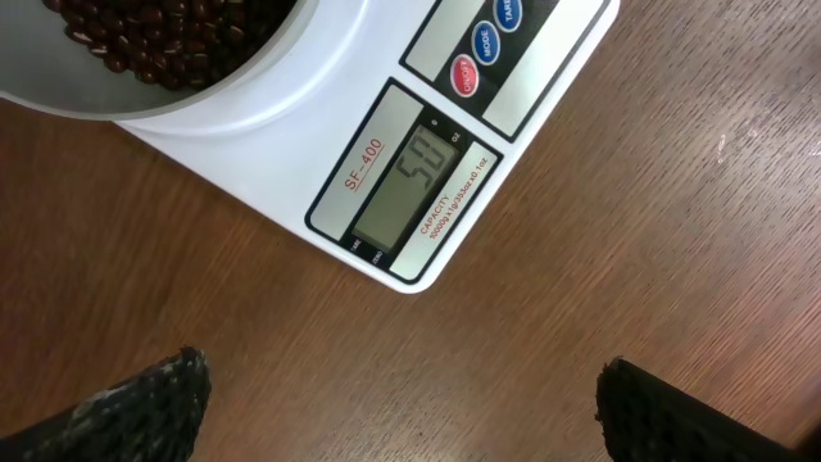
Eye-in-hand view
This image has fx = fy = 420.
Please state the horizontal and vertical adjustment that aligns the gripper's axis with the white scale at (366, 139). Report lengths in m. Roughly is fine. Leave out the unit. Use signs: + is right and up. [-0.02, 0.03]
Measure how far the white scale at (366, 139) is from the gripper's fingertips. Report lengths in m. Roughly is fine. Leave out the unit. 0.10
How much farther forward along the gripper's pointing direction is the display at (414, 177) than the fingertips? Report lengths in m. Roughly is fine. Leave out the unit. 0.09
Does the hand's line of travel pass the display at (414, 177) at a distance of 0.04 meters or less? Yes
